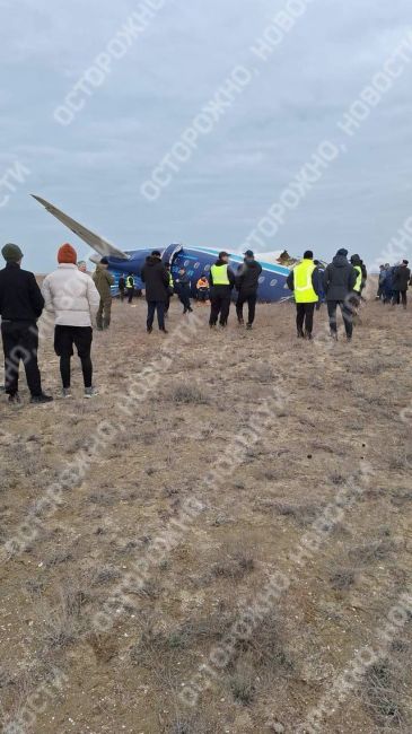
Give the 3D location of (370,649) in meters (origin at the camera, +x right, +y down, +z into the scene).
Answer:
(0.89, 1.53, 2.66)

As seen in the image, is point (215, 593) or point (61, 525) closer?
point (215, 593)

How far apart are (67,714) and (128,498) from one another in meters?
1.93

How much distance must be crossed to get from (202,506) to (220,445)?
1363mm

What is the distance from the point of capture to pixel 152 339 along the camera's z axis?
39.4 feet

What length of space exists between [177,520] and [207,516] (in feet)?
0.78

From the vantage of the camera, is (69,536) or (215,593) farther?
(69,536)

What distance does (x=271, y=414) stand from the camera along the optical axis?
6426 millimetres

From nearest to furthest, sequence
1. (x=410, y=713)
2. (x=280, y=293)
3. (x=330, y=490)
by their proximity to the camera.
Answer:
1. (x=410, y=713)
2. (x=330, y=490)
3. (x=280, y=293)

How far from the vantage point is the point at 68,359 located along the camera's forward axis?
7.03 m

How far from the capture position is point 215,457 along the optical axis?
5.05m

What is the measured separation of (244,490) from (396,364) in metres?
5.57

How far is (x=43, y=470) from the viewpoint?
4.77m

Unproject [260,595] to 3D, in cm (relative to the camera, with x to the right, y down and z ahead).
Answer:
(33, 141, 302)

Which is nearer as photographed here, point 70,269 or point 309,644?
point 309,644

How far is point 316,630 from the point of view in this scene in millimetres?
2783

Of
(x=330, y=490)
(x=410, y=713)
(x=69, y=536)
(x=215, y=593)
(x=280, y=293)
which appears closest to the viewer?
(x=410, y=713)

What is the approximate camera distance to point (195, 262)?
24.5 m

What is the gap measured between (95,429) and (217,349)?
16.8 ft

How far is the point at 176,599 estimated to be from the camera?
9.86 ft

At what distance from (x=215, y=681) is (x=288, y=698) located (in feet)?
1.21

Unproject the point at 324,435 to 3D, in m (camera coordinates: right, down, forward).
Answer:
(1.37, 0.79, 5.69)

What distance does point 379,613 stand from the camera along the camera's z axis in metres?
2.90
